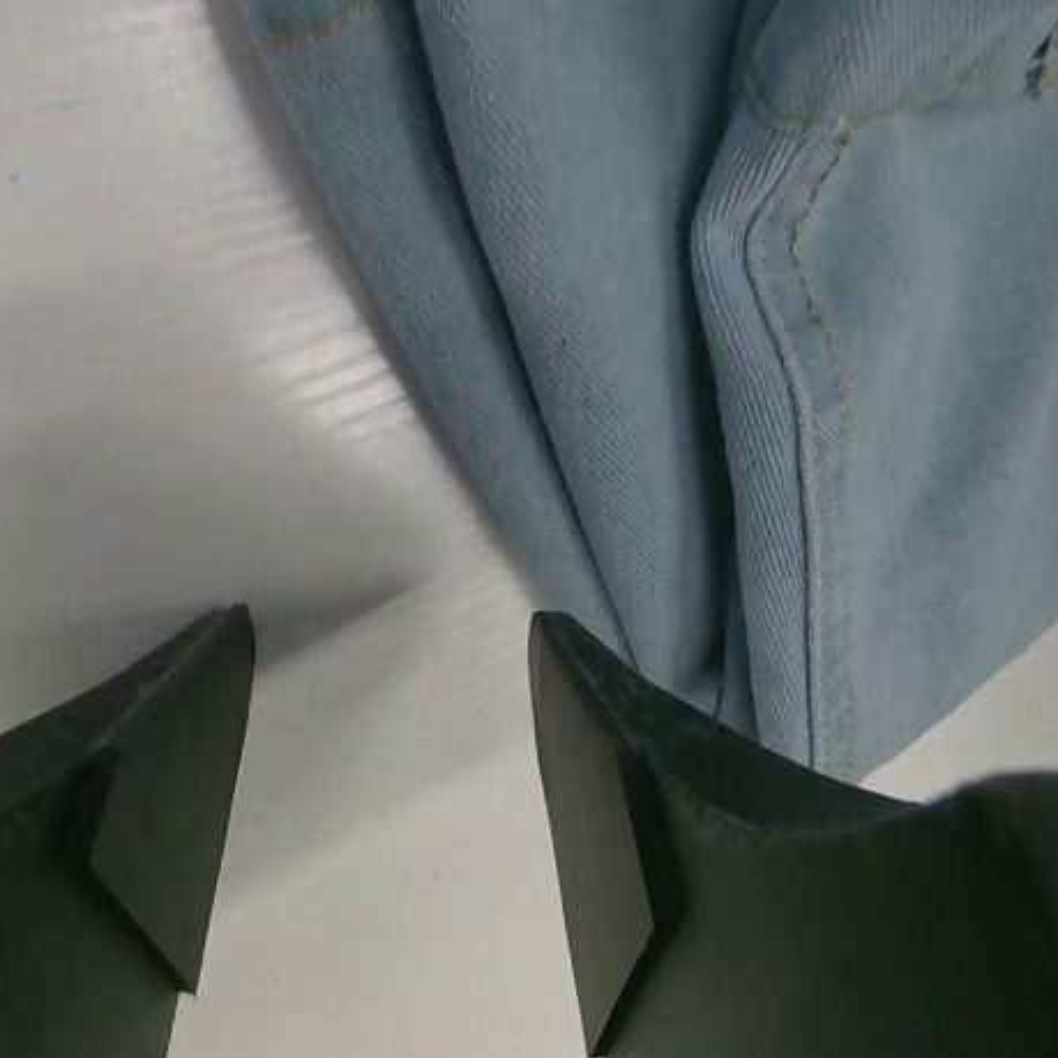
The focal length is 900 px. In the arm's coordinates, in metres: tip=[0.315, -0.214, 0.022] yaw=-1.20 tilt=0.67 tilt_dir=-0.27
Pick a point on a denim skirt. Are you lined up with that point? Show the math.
Denim skirt: at (784, 286)
Going straight down, the gripper lands at: (369, 601)
Gap right in the image ≈ 0.072 m
Gap up in the image ≈ 0.049 m
Image right, in the arm's axes = (cos(yaw), sin(yaw)) = (cos(-1.20), sin(-1.20)) = (0.362, -0.932)
Image up, in the arm's axes = (-sin(yaw), cos(yaw)) = (0.932, 0.362)
Move = gap right * image right + gap up * image up = 0.072 * (0.362, -0.932) + 0.049 * (0.932, 0.362) = (0.072, -0.049) m
Goal = tip + move = (0.315, -0.214) + (0.072, -0.049) = (0.387, -0.263) m
Distance to move = sqrt(0.072^2 + (-0.049)^2) = 0.087 m
Lined up (within 0.02 m)? 0.087 >= 0.02, so no
